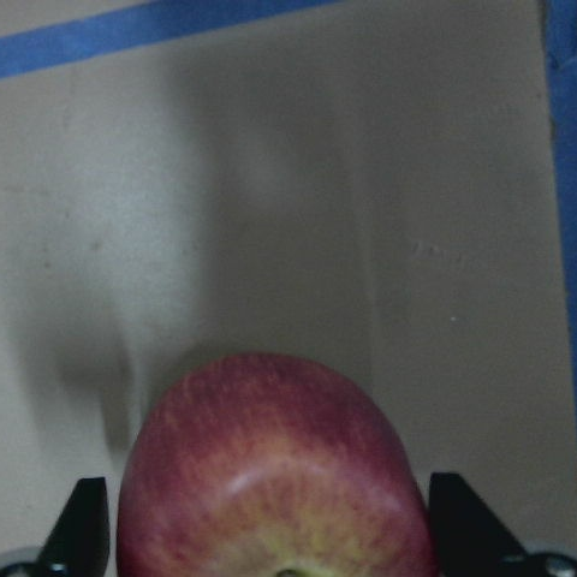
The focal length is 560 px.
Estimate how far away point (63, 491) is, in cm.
17.2
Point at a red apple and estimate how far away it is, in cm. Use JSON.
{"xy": [268, 469], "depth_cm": 12.1}
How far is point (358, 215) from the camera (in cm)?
15.5
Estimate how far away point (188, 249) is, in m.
0.157
